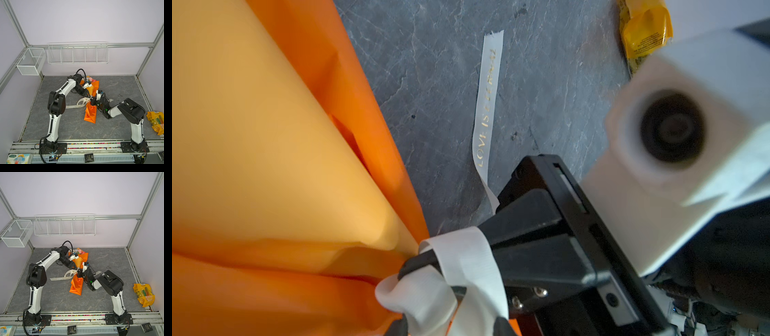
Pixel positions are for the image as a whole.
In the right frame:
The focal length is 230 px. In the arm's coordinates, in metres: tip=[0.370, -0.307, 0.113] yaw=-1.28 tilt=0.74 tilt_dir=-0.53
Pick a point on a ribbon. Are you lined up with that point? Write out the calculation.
Ribbon: pixel (469, 259)
Spot straight below the gripper: (442, 333)
Error right in the picture ≈ 0.009 m
Error up in the picture ≈ 0.029 m
Picture right, in the arm's axes = (cos(yaw), sin(yaw)) = (cos(-1.28), sin(-1.28)) = (0.287, -0.958)
Picture up, in the arm's axes = (-sin(yaw), cos(yaw)) = (0.958, 0.287)
Move = error right * picture right + error up * picture up = 0.009 * (0.287, -0.958) + 0.029 * (0.958, 0.287) = (0.030, 0.000) m
Goal = tip + move = (0.370, -0.307) + (0.030, 0.000) = (0.400, -0.307) m
Length of the move = sqrt(0.030^2 + 0.000^2) = 0.030 m
Lined up (within 0.02 m)? 0.030 >= 0.02, so no
